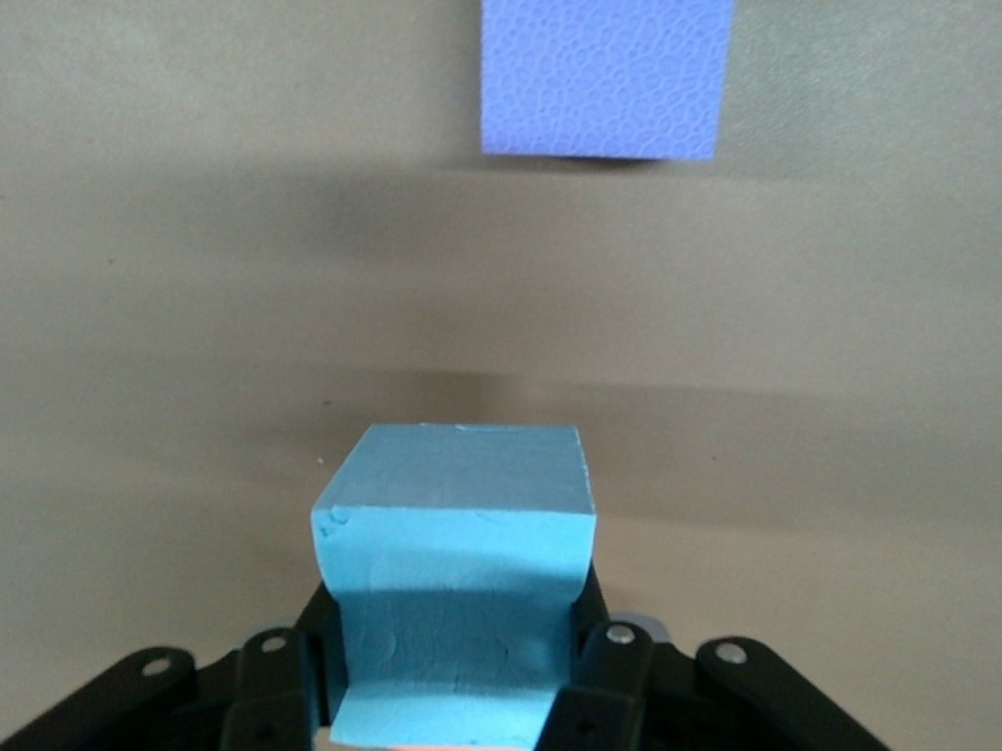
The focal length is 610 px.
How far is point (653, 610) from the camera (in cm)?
27.6
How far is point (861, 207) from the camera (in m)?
0.204
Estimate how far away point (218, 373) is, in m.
0.262
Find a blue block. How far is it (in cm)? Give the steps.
Location: (617, 79)
Edge pixels: (482, 79), (724, 79)
Size in pixels = 724 - 482 = 242 px
Real size ≈ 5.8 cm
Distance from the camera = focal length * real size / size in pixels = 610 * 5.8 / 242 = 14.6 cm
